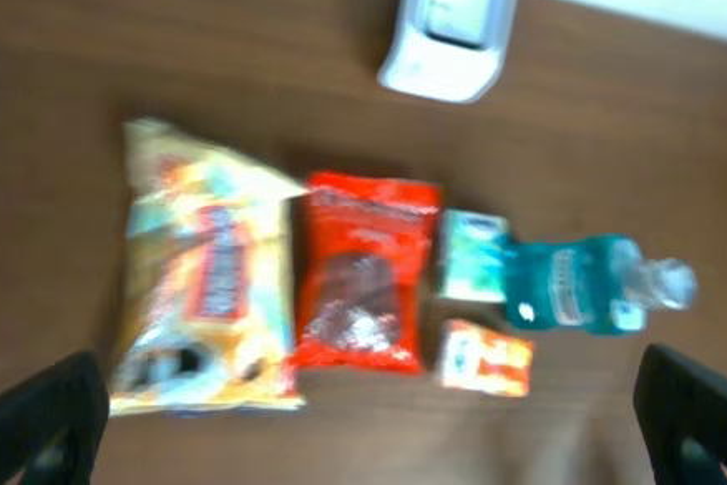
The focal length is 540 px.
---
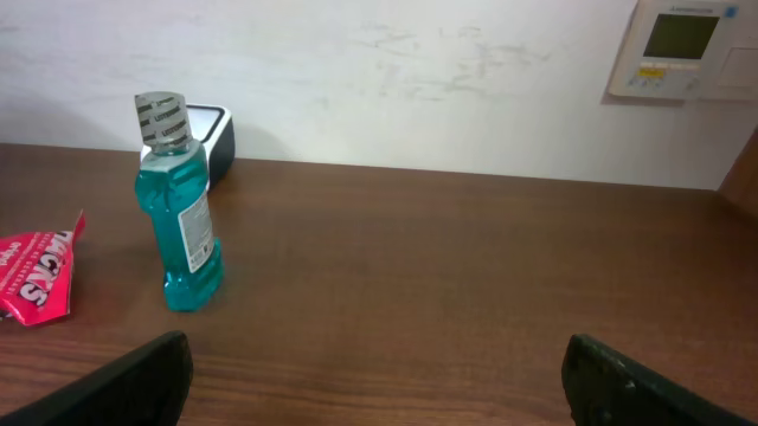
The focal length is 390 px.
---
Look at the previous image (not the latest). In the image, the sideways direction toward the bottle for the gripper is right.
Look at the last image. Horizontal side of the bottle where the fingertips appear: right
